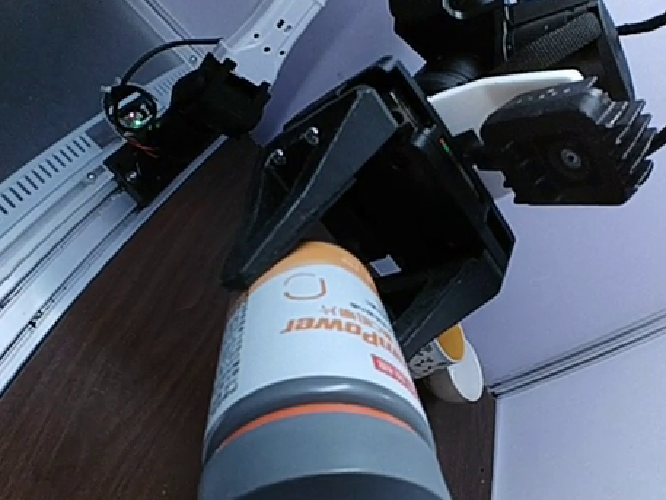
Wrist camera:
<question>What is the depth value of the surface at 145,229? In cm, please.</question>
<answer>49.7 cm.</answer>
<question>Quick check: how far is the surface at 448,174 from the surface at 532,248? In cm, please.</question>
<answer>67.1 cm.</answer>
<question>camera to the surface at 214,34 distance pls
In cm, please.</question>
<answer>69.2 cm.</answer>
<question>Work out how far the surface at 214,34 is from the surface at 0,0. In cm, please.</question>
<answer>32.5 cm.</answer>
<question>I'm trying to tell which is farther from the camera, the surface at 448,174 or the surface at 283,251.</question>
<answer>The surface at 448,174.</answer>
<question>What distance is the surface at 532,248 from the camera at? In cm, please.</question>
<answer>78.5 cm.</answer>
